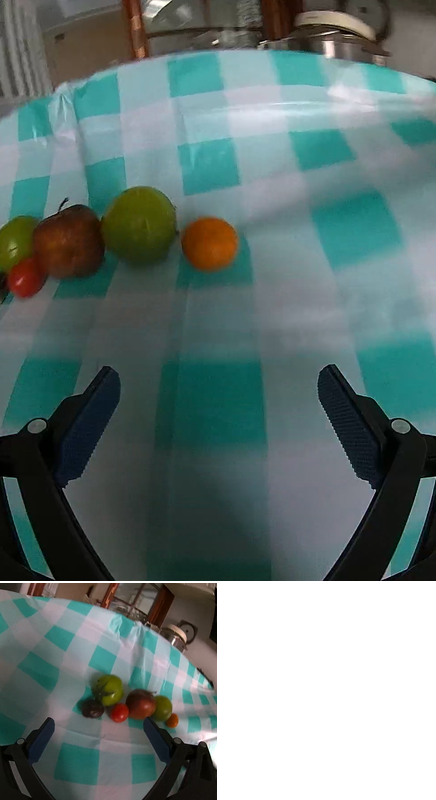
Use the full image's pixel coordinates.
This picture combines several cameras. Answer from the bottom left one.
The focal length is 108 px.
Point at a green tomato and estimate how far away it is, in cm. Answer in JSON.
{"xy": [111, 689], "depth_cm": 18.2}
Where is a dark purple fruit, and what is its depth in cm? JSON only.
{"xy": [92, 708], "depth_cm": 16.7}
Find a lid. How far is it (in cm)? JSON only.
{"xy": [178, 634], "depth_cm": 65.1}
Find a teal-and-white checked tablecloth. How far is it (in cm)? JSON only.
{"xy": [38, 671], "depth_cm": 12.2}
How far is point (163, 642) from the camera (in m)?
0.26
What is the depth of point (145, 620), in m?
1.18
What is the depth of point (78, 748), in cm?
13.3
